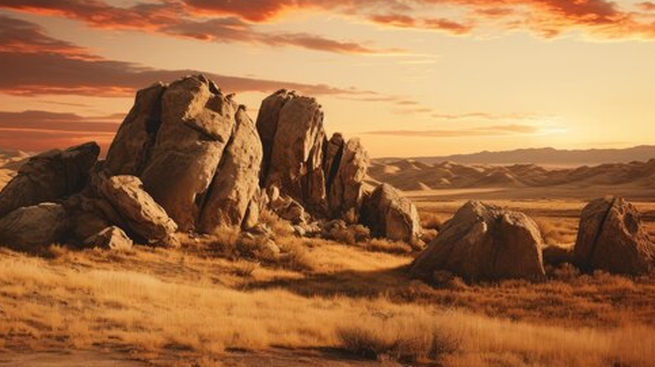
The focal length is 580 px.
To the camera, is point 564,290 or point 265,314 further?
point 564,290

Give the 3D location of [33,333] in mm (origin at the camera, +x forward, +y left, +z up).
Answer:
(13119, 6730, -3442)

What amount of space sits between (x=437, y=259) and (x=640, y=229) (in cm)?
1094

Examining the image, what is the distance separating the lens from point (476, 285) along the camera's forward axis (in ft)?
85.9

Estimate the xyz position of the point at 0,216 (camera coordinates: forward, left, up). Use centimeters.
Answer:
(3076, 1759, -175)

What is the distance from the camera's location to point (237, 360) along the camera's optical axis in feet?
38.9

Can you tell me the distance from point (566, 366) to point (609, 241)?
18.7 meters

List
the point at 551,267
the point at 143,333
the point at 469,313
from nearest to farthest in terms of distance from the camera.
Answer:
the point at 143,333 < the point at 469,313 < the point at 551,267

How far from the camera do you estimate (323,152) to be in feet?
139

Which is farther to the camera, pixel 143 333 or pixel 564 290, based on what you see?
pixel 564 290

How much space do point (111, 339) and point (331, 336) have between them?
5.24m

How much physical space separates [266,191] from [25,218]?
589 inches

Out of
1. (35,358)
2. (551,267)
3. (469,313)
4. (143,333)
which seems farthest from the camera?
(551,267)

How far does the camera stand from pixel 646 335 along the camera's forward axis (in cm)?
1600

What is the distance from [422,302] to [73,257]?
14675 mm

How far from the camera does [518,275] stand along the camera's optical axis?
90.3 feet

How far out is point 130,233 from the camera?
92.3 feet

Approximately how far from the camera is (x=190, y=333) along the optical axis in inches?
545

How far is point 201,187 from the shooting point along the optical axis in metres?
30.9

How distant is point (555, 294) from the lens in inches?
960

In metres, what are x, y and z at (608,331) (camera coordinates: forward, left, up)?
(17.45, -8.40, -4.42)

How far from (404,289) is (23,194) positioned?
21.6m

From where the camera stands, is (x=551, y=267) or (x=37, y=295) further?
(x=551, y=267)
